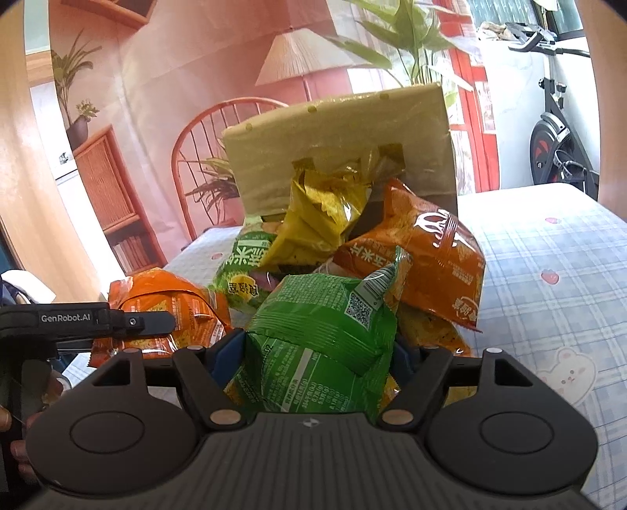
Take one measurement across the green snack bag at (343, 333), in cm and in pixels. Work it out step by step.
Real size ≈ 6.2 cm
Endpoints: (255, 315), (393, 344)
Size in the image = √((393 − 255)² + (344 − 315)²) = 141 px
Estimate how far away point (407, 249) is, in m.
0.21
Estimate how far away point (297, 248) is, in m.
0.28
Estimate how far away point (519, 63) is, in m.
1.01
